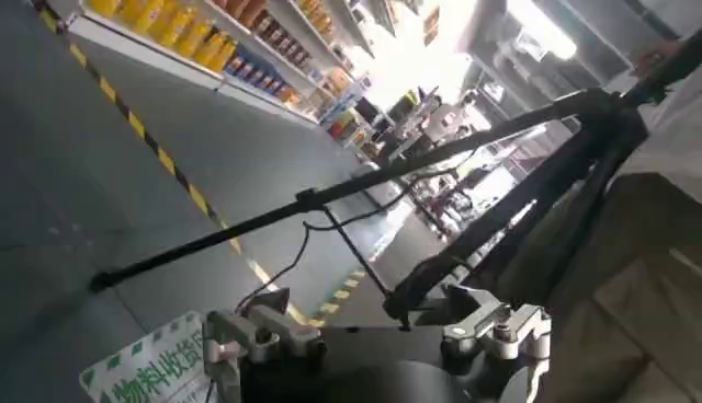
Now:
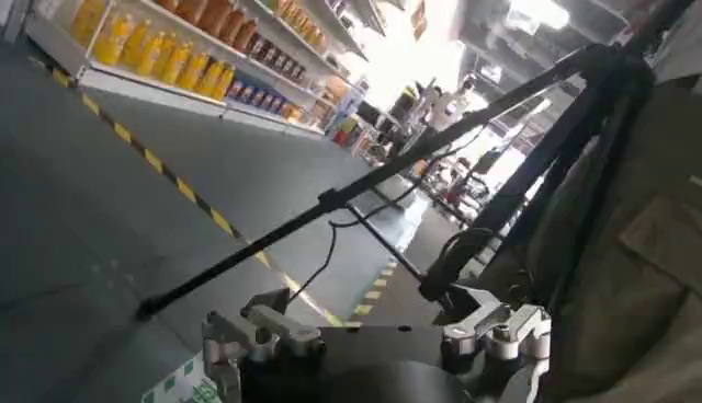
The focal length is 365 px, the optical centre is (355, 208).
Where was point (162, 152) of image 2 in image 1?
[146, 117]
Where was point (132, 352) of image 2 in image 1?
[79, 324]
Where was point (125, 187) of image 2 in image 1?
[101, 149]
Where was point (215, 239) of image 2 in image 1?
[188, 217]
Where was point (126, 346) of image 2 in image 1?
[74, 317]
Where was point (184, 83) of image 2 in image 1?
[182, 49]
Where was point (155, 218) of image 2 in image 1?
[128, 185]
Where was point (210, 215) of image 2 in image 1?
[187, 190]
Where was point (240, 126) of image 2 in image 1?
[234, 103]
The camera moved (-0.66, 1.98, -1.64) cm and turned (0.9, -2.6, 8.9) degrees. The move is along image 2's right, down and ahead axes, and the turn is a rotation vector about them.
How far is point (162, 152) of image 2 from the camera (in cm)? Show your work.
Match in image 1: (146, 117)
Lens distortion: small
Corrected for the turn = (146, 117) rotated by (-0.9, 2.6, -8.9) degrees = (157, 156)
Parallax in x = 157 - 162 = -5 px, too small to triangulate
Estimated depth ≈ 152.9 cm
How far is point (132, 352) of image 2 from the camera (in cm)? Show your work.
Match in image 1: (79, 324)
Lens distortion: small
Corrected for the turn = (79, 324) rotated by (-0.9, 2.6, -8.9) degrees = (123, 366)
Parallax in y = 366 - 352 = 14 px
Pixels from centre = 366 - 208 = 158 px
Depth = (focal length × move down - pixels from centre × move ahead) / parallax = (365 × 1.98 - 158 × (-1.64)) / 14 = (722.7 - (-259.12)) / 14 = 981.82 / 14 = 70.1 cm
